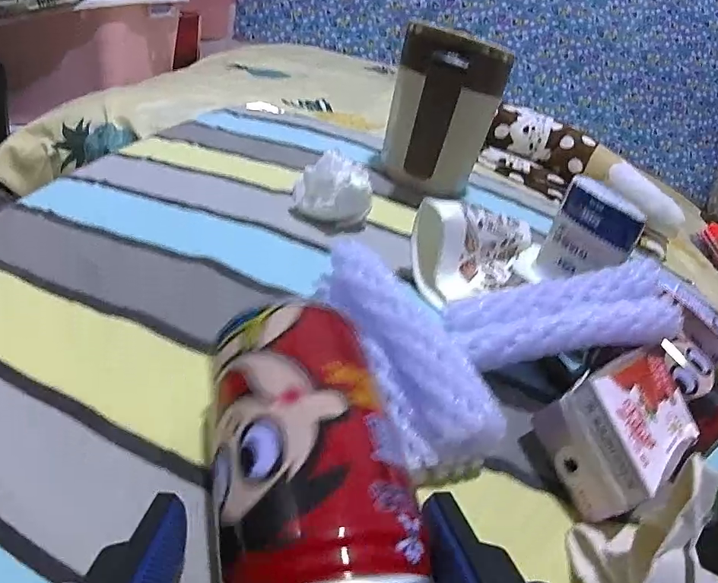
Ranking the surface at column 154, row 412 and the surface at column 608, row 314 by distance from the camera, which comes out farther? the surface at column 608, row 314
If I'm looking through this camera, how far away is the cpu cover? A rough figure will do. not in view
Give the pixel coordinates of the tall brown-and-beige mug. column 445, row 108
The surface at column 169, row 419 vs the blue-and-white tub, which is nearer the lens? the surface at column 169, row 419
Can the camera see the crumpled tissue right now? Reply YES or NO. YES
